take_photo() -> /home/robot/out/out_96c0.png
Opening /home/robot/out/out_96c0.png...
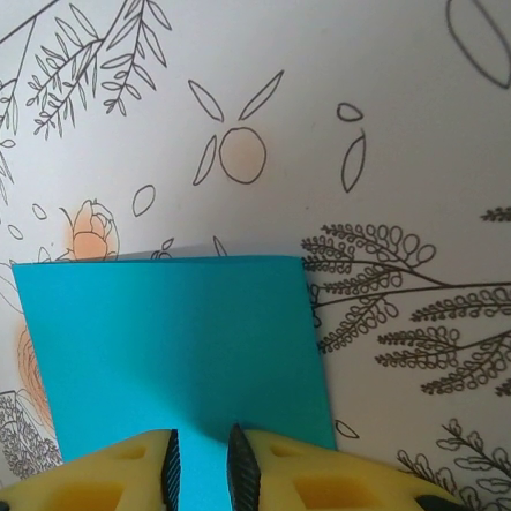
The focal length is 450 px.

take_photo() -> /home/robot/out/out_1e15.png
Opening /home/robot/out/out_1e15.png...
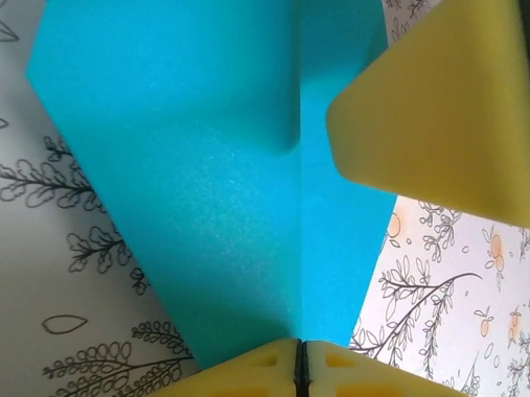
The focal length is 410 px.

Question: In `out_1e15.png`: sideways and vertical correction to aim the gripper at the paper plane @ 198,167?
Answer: The end effector points straight at the paper plane @ 198,167 after shifting 2.2 centimetres to the left and 4.2 centimetres up.

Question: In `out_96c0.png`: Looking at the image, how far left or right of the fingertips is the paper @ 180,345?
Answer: The TCP must translate sideways to align with the paper @ 180,345, by 0.7 centimetres to the left.

